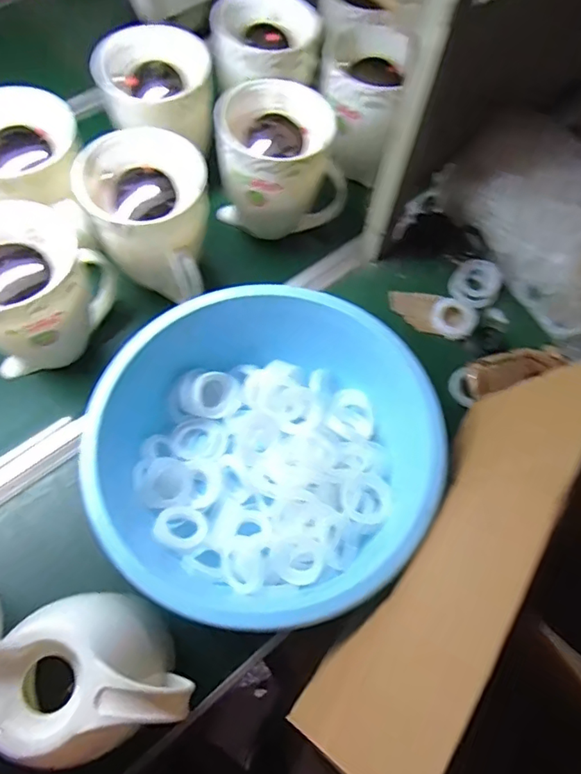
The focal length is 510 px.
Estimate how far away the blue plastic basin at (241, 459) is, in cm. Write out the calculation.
Edges: (79, 457), (448, 457)
True span ≈ 42.7 cm
Apparent span = 448 − 79 = 369 px
Distance from the camera = focal length × true span / apparent span = 510 × 42.7 / 369 = 59.0 cm
